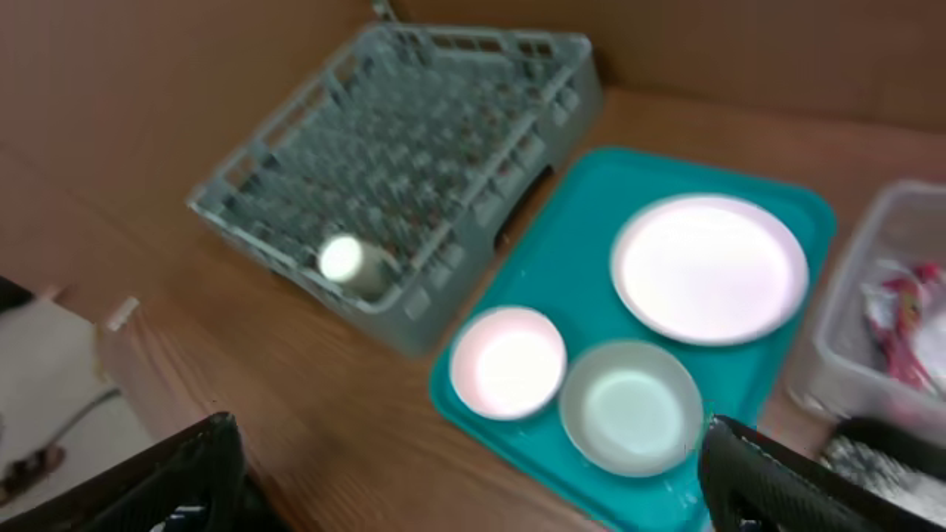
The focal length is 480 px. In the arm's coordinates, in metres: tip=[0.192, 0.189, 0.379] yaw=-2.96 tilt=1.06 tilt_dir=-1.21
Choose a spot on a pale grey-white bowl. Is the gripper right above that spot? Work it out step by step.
Pale grey-white bowl: pixel (628, 399)
Going straight down, the gripper lands: below the picture
Error right in the picture ≈ 0.036 m
Error up in the picture ≈ 0.132 m
Picture right, in the arm's axes = (cos(yaw), sin(yaw)) = (cos(-2.96), sin(-2.96)) = (-0.984, -0.181)
Picture up, in the arm's axes = (-sin(yaw), cos(yaw)) = (0.181, -0.984)
Move = error right × picture right + error up × picture up = 0.036 × (-0.984, -0.181) + 0.132 × (0.181, -0.984) = (-0.012, -0.136) m
Goal = tip + move = (0.192, 0.189) + (-0.012, -0.136) = (0.180, 0.053) m
Distance to move = √((-0.012)² + (-0.136)²) = 0.137 m
Lined up (within 0.02 m)? 0.137 ≥ 0.02, so no
